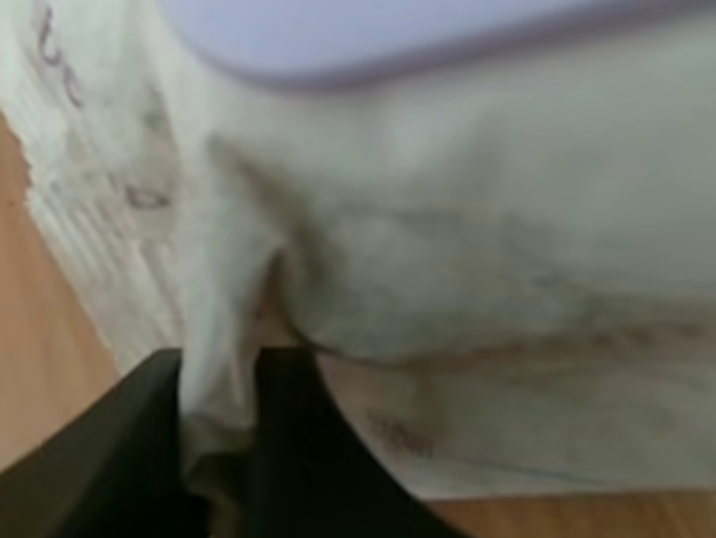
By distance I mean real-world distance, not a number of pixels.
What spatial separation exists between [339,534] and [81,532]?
0.90 inches

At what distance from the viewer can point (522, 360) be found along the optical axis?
0.487 feet

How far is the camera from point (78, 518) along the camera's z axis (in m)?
0.08

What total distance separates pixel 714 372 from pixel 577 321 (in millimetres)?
22

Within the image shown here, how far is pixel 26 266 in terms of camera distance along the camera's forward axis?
0.17m

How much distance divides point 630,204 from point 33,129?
0.382ft

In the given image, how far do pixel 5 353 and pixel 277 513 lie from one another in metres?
0.10

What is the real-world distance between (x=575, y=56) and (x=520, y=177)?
0.02m

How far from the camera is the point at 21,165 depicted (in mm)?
171

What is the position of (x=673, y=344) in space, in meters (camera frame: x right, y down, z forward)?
(0.050, 0.012, 0.141)

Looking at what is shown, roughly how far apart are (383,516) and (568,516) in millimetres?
73

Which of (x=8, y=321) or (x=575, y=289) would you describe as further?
(x=8, y=321)

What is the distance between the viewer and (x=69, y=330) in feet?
0.53

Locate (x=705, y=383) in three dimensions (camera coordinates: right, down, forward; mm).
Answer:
(54, 18, 140)

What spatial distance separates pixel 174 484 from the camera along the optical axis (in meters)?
0.11

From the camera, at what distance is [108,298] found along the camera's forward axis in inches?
6.56

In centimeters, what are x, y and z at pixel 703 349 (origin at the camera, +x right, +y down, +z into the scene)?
(5.4, 1.3, 14.0)

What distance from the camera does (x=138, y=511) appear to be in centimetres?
9.2

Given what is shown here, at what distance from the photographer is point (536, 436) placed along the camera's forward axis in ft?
0.48
